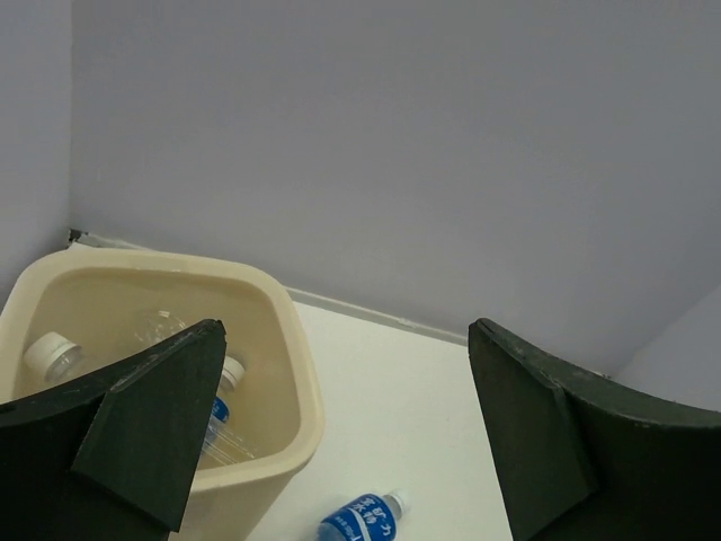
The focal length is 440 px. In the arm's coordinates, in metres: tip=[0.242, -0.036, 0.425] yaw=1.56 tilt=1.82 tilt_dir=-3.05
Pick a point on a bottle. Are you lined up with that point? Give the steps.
Bottle: pixel (368, 519)
Where the gripper would land if lowered straight down: below the image
Error right in the image ≈ 0.160 m
Error up in the image ≈ 0.123 m
Image right, in the arm's axes = (cos(yaw), sin(yaw)) = (cos(1.56), sin(1.56)) = (0.011, 1.000)
Image up, in the arm's axes = (-sin(yaw), cos(yaw)) = (-1.000, 0.011)
Move = error right × image right + error up × image up = 0.160 × (0.011, 1.000) + 0.123 × (-1.000, 0.011) = (-0.121, 0.161) m
Goal = tip + move = (0.242, -0.036) + (-0.121, 0.161) = (0.121, 0.125) m
Distance to move = √((-0.121)² + 0.161²) = 0.201 m
Lined up (within 0.02 m)? 0.201 ≥ 0.02, so no
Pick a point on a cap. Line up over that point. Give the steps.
Cap: pixel (41, 355)
Where the gripper would land if lowered straight down: below the image
Error right in the image ≈ -0.159 m
Error up in the image ≈ 0.107 m
Image right, in the arm's axes = (cos(yaw), sin(yaw)) = (cos(1.56), sin(1.56)) = (0.011, 1.000)
Image up, in the arm's axes = (-sin(yaw), cos(yaw)) = (-1.000, 0.011)
Move = error right × image right + error up × image up = -0.159 × (0.011, 1.000) + 0.107 × (-1.000, 0.011) = (-0.109, -0.158) m
Goal = tip + move = (0.242, -0.036) + (-0.109, -0.158) = (0.133, -0.194) m
Distance to move = √((-0.109)² + (-0.158)²) = 0.192 m
Lined up before the move (within 0.02 m)? 0.192 ≥ 0.02, so no
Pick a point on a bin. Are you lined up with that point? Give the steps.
Bin: pixel (81, 295)
Where the gripper would land if lowered straight down: below the image
Error right in the image ≈ -0.158 m
Error up in the image ≈ 0.159 m
Image right, in the arm's axes = (cos(yaw), sin(yaw)) = (cos(1.56), sin(1.56)) = (0.011, 1.000)
Image up, in the arm's axes = (-sin(yaw), cos(yaw)) = (-1.000, 0.011)
Move = error right × image right + error up × image up = -0.158 × (0.011, 1.000) + 0.159 × (-1.000, 0.011) = (-0.161, -0.156) m
Goal = tip + move = (0.242, -0.036) + (-0.161, -0.156) = (0.081, -0.192) m
Distance to move = √((-0.161)² + (-0.156)²) = 0.224 m
Lined up (within 0.02 m)? 0.224 ≥ 0.02, so no
